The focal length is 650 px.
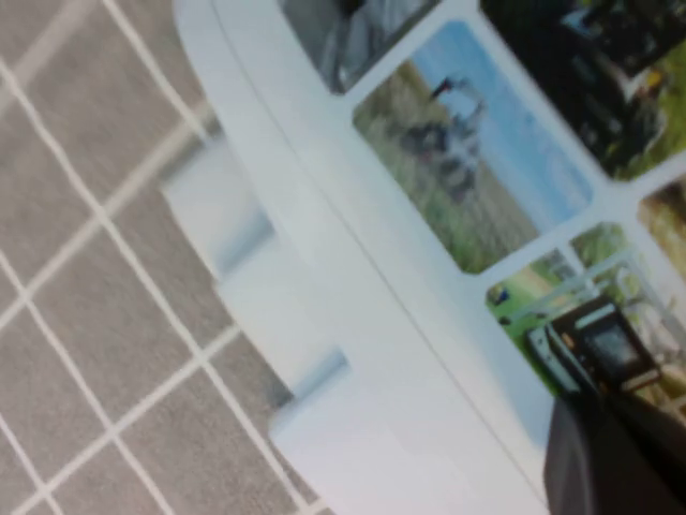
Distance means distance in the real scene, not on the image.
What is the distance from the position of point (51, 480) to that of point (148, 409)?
0.161 ft

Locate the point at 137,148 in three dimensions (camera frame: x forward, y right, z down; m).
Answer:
(0.174, -0.054, -0.033)

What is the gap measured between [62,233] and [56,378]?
0.147ft

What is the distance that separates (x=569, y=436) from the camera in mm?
103

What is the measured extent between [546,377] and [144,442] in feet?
0.407

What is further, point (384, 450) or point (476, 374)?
point (384, 450)

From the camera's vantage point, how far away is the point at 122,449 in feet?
0.631

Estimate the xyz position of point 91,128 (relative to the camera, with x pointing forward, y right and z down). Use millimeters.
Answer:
(180, -68, -39)

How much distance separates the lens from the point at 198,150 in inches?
6.44

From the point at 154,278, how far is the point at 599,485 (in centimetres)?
12.8

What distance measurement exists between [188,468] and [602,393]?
0.119m

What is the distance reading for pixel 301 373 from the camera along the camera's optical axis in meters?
0.160

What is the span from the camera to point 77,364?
195 mm

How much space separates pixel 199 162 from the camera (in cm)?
16.3

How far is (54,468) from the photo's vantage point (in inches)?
8.09

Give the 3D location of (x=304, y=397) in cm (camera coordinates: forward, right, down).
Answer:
(16.2, -0.9, 3.1)

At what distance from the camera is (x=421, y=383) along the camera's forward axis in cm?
11.7

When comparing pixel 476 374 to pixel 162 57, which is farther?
pixel 162 57

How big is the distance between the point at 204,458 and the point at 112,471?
1.37 inches

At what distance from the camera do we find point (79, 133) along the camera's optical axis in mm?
182
